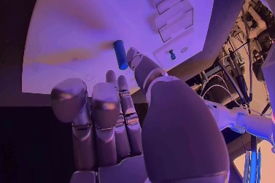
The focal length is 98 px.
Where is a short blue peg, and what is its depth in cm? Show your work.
Position in the image: (121, 54)
Edge pixels: (117, 40), (123, 69)
Size in pixels = sqrt((123 - 117)^2 + (69 - 40)^2) = 30 px
True size: about 4.1 cm
Depth = focal length * true size / size in pixels = 98 * 4.1 / 30 = 13.4 cm
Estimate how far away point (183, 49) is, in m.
0.257
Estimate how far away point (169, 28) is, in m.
0.152
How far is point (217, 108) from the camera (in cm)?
36.8
